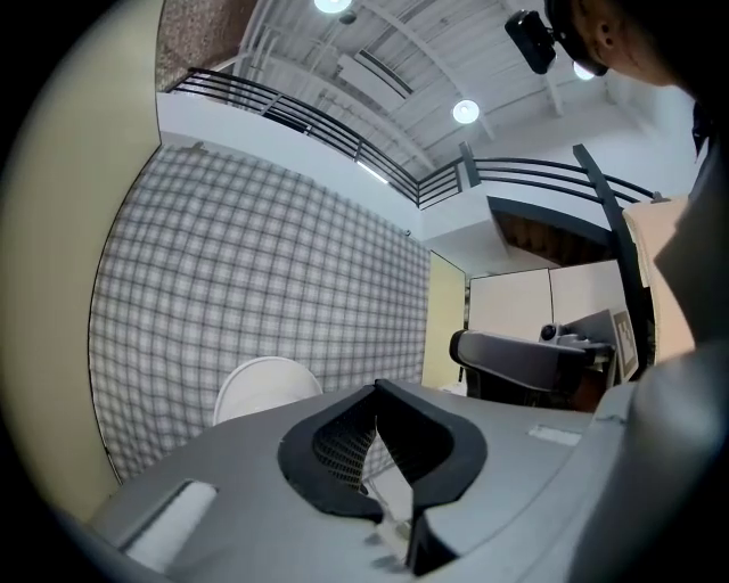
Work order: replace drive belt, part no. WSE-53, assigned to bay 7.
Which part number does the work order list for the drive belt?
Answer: The work order lists part number WSE-53.
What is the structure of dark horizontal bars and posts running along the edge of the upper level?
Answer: It is a railing.
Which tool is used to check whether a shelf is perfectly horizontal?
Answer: A spirit level
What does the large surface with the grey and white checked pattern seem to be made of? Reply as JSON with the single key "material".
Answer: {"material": "fabric"}
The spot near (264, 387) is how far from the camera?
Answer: From the viewpoint of this photo, the spot near (264, 387) is 414 millimeters away.
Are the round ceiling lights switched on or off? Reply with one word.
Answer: On
